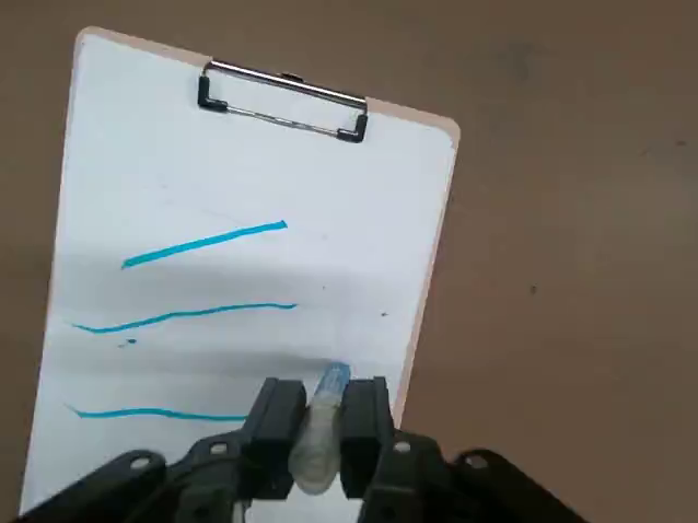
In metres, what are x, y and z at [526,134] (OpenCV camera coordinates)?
(0.121, -0.087, 0.287)

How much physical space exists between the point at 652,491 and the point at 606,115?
324mm

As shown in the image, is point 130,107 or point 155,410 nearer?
point 130,107

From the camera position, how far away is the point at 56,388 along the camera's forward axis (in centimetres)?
23.8

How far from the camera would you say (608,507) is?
35.5cm

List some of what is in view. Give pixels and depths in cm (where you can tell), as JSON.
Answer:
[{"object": "white paper", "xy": [218, 283], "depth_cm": 25.1}, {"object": "blue pen", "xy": [321, 431]}]

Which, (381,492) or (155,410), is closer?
(381,492)

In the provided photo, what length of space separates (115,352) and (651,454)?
427mm

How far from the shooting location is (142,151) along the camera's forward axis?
0.760 ft

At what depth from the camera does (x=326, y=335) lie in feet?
0.89

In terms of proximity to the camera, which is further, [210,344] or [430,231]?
[430,231]

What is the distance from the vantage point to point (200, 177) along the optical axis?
24.0 centimetres

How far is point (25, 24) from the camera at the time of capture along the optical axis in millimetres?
214

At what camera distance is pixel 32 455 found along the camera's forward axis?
0.24 m

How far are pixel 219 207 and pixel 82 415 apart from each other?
144 mm

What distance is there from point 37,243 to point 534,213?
1.008ft

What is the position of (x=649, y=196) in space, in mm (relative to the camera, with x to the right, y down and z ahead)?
(229, -50, 319)

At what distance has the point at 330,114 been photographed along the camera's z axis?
0.25m
